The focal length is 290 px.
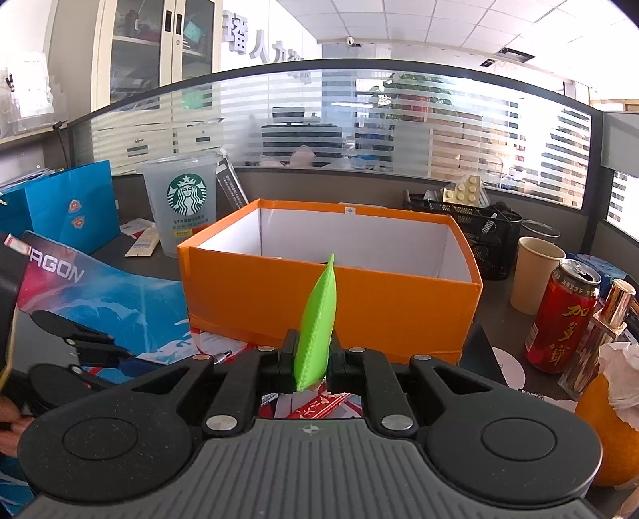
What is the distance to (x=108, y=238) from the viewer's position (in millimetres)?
583

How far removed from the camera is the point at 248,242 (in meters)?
0.43

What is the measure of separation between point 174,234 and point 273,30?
3168 mm

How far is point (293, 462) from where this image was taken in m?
0.05

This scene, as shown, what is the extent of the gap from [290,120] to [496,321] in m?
0.49

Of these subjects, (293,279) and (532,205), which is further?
(532,205)

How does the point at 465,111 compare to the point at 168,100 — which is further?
the point at 168,100

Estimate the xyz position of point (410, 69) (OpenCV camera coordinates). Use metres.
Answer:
(0.180, -0.343, 0.418)

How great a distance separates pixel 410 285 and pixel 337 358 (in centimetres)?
13.8

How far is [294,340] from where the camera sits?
10.8 centimetres

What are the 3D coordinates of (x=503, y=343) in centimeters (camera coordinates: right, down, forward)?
(22.5, 9.0, 28.1)

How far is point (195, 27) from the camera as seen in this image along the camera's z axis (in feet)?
3.37

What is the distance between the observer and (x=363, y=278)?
0.738 ft

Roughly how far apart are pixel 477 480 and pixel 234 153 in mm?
640

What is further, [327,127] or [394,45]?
[394,45]

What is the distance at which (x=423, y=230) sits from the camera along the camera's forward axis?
1.253ft

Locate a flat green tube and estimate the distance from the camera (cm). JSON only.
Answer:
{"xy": [318, 319], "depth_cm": 10.6}

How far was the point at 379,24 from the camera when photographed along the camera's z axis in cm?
299.1
